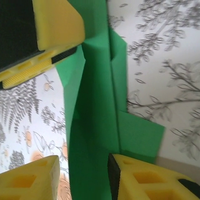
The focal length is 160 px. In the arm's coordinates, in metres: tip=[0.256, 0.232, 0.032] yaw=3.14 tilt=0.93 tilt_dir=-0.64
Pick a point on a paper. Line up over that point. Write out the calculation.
Paper: pixel (94, 117)
Going straight down, the gripper lands at: (104, 155)
Error right in the image ≈ -0.007 m
Error up in the image ≈ 0.024 m
Image right, in the arm's axes = (cos(yaw), sin(yaw)) = (cos(3.14), sin(3.14)) = (-1.000, 0.002)
Image up, in the arm's axes = (-sin(yaw), cos(yaw)) = (-0.002, -1.000)
Move = error right * image right + error up * image up = -0.007 * (-1.000, 0.002) + 0.024 * (-0.002, -1.000) = (0.007, -0.024) m
Goal = tip + move = (0.256, 0.232) + (0.007, -0.024) = (0.263, 0.208) m
Length of the move = sqrt(0.007^2 + (-0.024)^2) = 0.025 m
Lined up before moving (within 0.02 m)? 0.025 >= 0.02, so no
